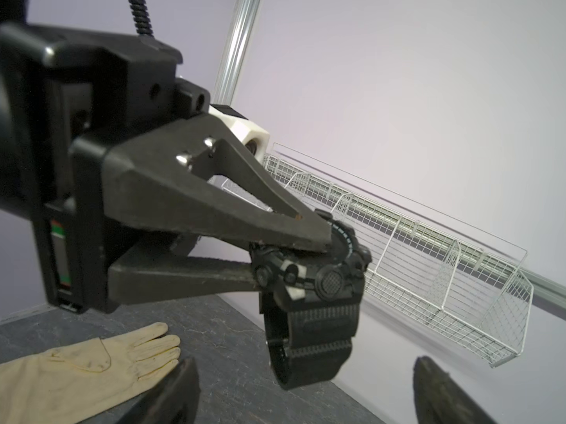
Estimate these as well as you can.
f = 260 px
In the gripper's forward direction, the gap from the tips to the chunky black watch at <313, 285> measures 0.7 inches.
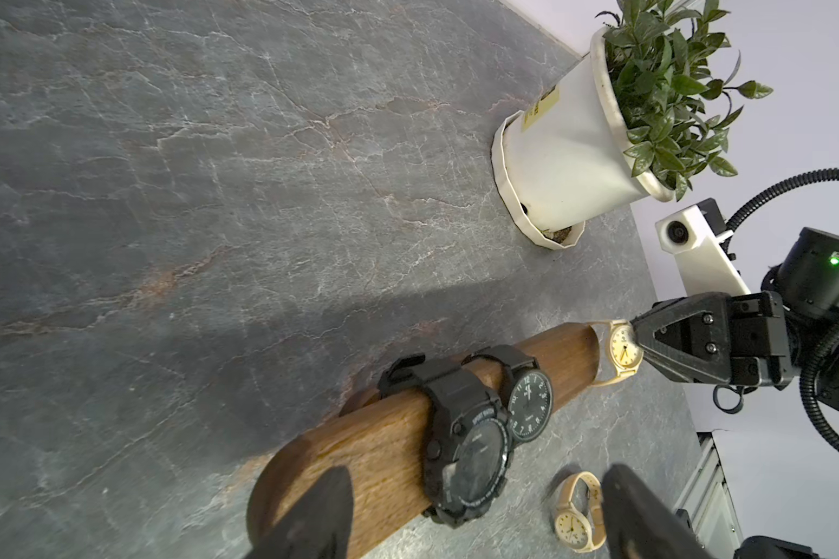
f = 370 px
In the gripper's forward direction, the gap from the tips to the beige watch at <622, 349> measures 6.2 inches.
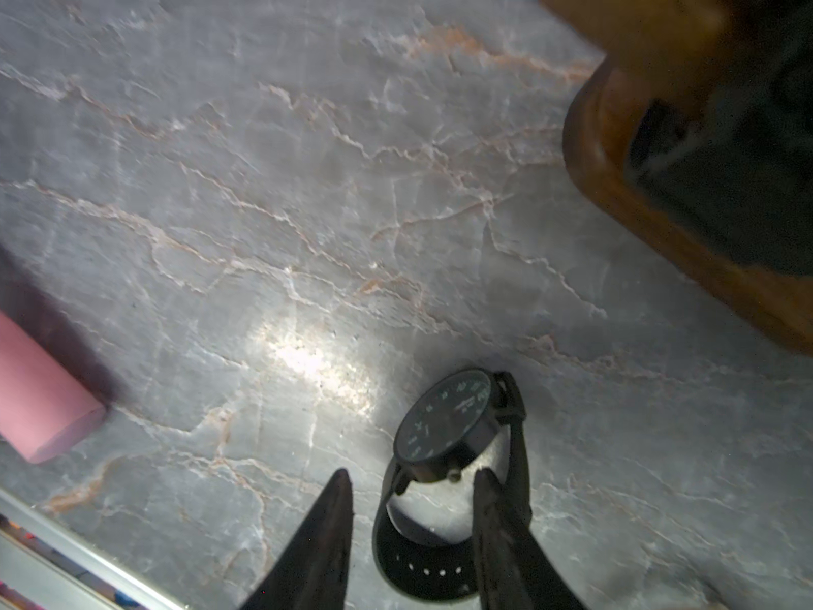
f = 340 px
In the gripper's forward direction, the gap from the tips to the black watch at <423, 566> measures 0.4 inches.
